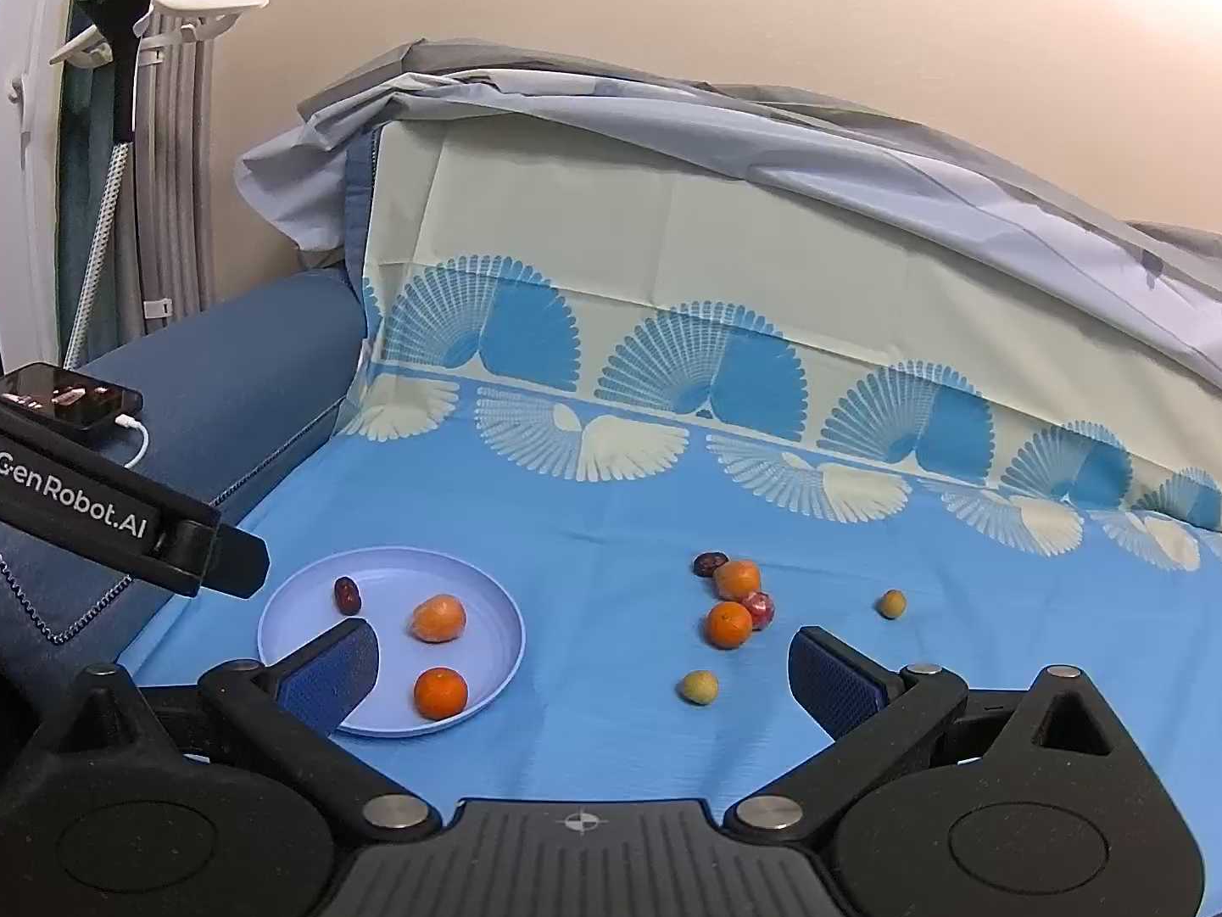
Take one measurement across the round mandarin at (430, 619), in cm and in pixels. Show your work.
True span ≈ 4.0 cm
Edge pixels: (412, 619), (465, 619)
Apparent span = 465 - 412 = 53 px
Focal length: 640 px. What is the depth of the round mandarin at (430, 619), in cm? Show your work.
Distance = focal length * true span / apparent span = 640 * 4.0 / 53 = 48.3 cm
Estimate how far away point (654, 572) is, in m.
0.57
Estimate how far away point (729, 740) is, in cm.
40.4
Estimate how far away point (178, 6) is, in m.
0.53
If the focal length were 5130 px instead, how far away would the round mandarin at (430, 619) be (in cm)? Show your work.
Distance = focal length * true span / apparent span = 5130 * 4.0 / 53 = 387.2 cm
